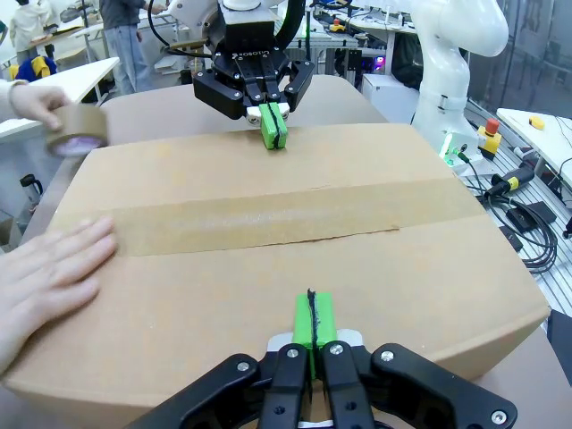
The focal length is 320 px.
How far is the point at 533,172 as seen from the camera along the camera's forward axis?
65.6 cm

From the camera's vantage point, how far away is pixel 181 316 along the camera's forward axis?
0.539ft

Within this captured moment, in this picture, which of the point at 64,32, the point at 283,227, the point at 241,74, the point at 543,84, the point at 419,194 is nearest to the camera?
the point at 283,227

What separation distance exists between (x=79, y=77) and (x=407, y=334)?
126.1cm

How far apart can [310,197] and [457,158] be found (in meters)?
0.607

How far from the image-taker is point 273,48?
0.310m

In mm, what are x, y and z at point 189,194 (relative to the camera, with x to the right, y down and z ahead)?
(-72, -18, 238)

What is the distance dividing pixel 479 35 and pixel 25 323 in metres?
0.732

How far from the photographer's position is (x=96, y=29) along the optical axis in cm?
223.1

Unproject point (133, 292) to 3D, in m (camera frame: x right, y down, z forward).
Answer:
(-0.089, 0.044, 0.174)

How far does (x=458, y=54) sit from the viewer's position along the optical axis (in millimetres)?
576

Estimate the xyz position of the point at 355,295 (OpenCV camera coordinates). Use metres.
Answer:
(0.040, 0.043, 0.174)

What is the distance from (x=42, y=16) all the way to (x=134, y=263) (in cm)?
460.2

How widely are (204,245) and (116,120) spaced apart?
53.4cm

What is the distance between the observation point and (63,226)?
21.2 cm

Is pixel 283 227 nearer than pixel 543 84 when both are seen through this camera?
Yes

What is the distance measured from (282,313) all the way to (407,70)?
2106 millimetres

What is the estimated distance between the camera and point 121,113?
2.001 ft

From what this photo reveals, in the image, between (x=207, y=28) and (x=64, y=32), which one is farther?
(x=64, y=32)

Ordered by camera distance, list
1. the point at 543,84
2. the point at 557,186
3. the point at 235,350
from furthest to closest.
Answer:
the point at 543,84 > the point at 557,186 > the point at 235,350

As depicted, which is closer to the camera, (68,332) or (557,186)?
(68,332)

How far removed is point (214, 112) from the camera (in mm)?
592

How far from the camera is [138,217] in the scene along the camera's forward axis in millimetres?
220
